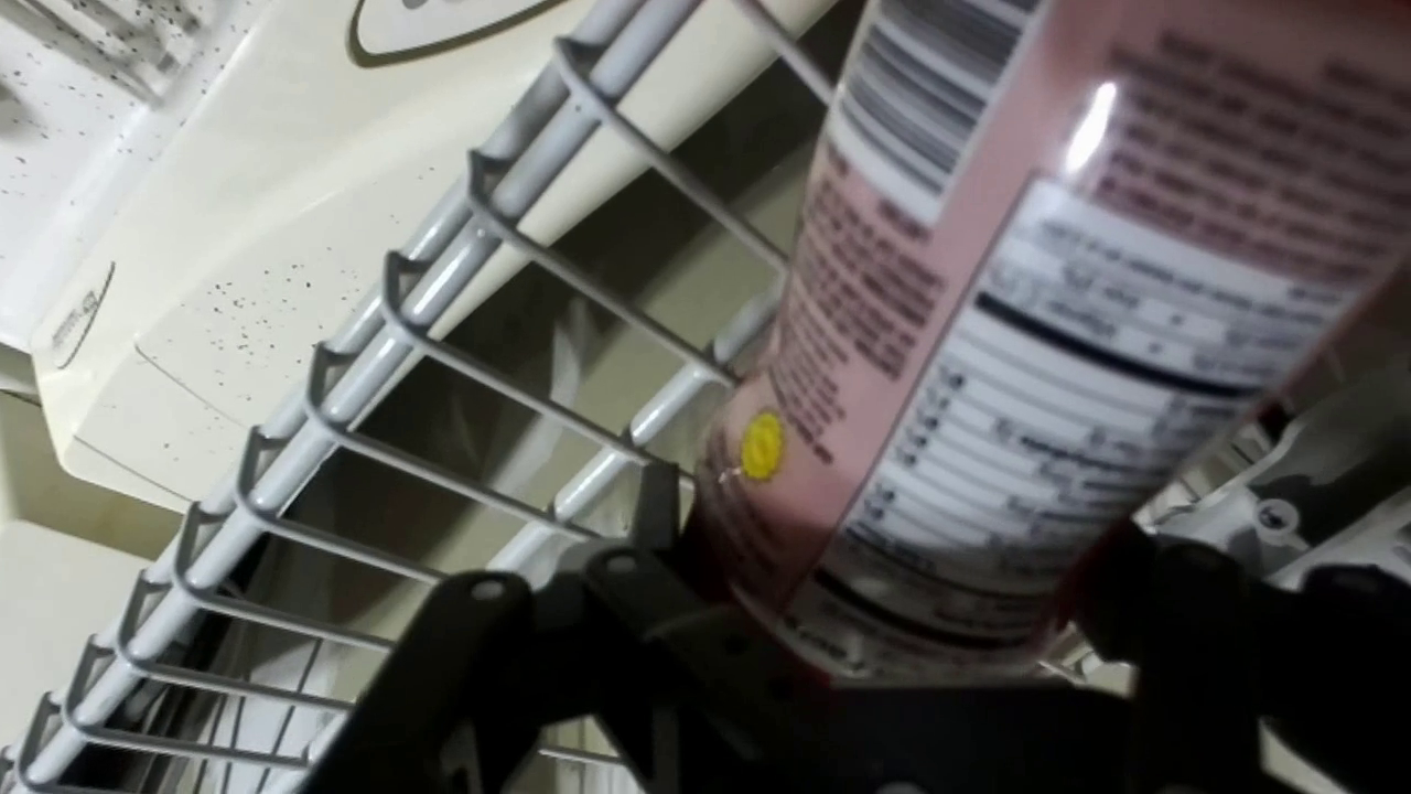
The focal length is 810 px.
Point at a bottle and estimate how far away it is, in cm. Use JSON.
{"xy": [1105, 227], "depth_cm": 8.1}
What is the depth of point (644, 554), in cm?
12.1
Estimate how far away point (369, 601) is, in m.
0.885
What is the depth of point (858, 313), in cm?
10.1
